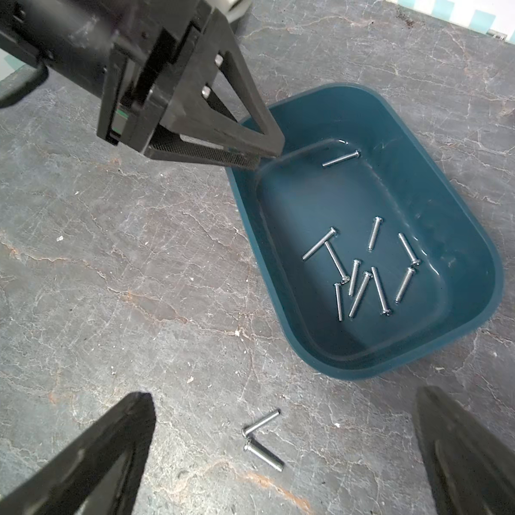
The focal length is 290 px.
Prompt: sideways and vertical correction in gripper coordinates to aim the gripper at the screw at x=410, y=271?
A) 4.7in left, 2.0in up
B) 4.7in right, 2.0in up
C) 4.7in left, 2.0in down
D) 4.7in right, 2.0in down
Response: D

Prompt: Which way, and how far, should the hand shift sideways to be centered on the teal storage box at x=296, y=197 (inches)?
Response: 0.5in right

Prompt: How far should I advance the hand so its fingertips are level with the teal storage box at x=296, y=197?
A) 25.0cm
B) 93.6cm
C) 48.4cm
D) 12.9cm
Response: A

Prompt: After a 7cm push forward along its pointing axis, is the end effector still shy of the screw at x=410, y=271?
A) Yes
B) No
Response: A

